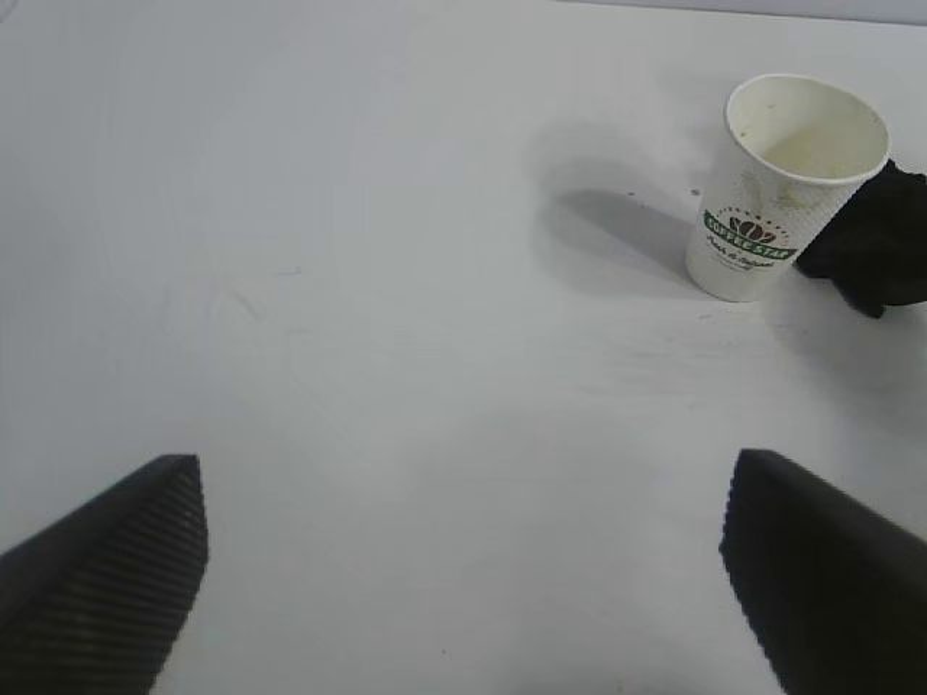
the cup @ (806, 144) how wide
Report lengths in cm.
Width-wise, the cup @ (806, 144) comes in at 7.1 centimetres.

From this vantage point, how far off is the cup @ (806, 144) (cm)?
The distance from the camera to the cup @ (806, 144) is 44.8 centimetres.

